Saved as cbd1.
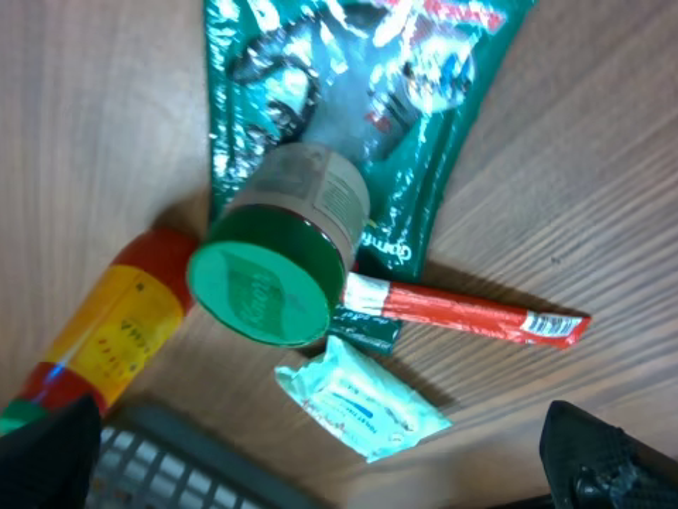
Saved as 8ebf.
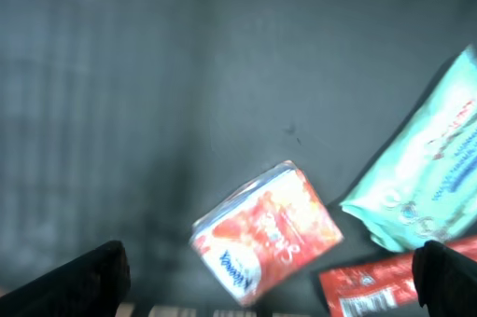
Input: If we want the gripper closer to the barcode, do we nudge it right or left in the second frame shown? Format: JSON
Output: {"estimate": "right"}
